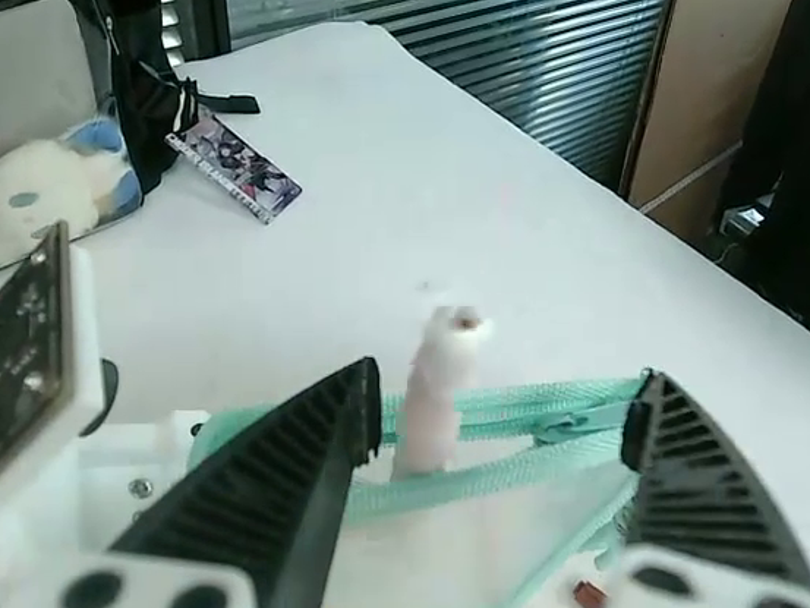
Seen from the camera, of the card at pixel (233, 169) and the plush toy at pixel (27, 183) the further one is the card.
The object referred to as the card at pixel (233, 169) is roughly 0.096 m long.
